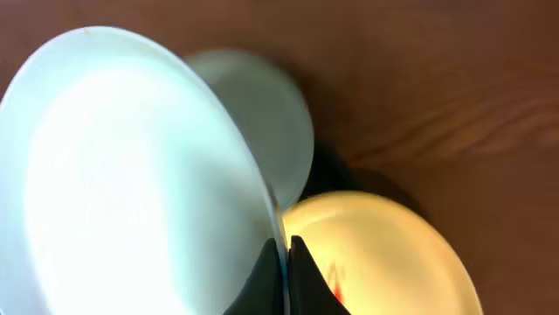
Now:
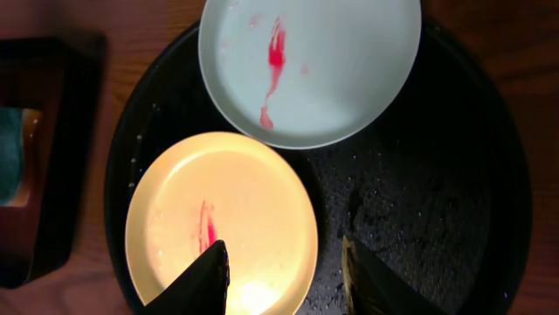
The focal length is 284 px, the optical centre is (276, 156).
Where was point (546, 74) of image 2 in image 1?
[380, 152]
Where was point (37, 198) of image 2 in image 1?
out of view
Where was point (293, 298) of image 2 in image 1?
out of view
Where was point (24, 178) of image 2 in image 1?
out of view
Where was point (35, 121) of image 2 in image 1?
out of view
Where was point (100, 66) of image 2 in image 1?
out of view
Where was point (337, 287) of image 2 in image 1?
out of view
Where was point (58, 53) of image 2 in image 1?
out of view
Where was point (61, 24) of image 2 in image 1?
out of view
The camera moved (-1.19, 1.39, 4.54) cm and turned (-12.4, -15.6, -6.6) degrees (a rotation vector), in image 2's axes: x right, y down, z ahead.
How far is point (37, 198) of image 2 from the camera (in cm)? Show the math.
Same point in image 1: out of view, so can't triangulate
Depth ~ 33.5 cm
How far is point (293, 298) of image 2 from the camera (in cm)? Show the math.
Same point in image 1: out of view, so can't triangulate
Depth ~ 23.4 cm
